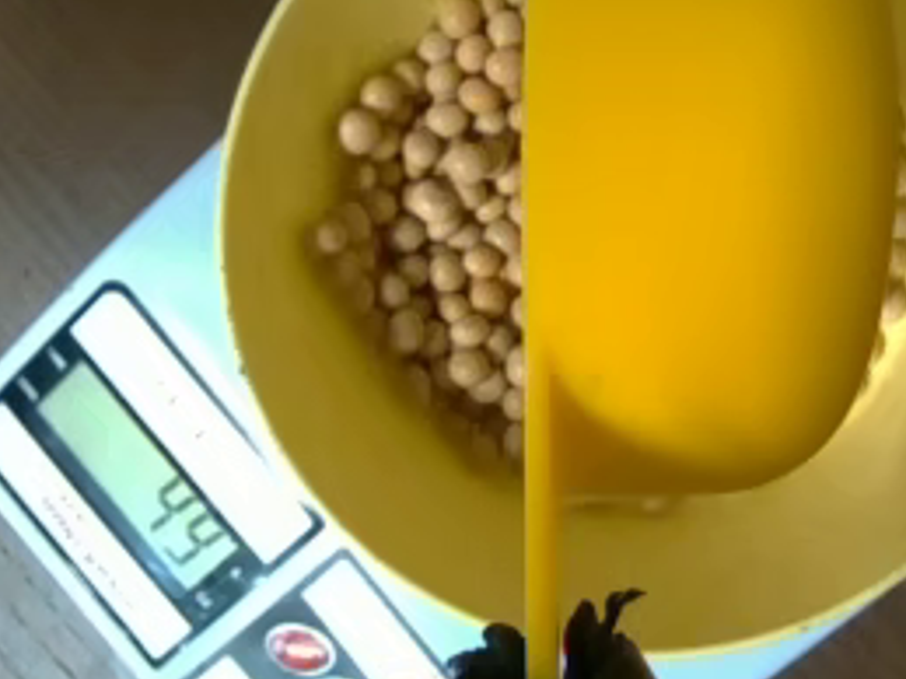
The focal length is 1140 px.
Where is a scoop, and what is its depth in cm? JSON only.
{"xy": [711, 159], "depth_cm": 8.6}
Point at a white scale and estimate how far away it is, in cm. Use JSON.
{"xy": [253, 614], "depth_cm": 23.9}
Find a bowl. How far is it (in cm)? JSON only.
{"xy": [757, 561], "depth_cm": 17.5}
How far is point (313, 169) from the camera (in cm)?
17.9
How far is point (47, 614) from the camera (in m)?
0.27
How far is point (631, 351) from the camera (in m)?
0.09
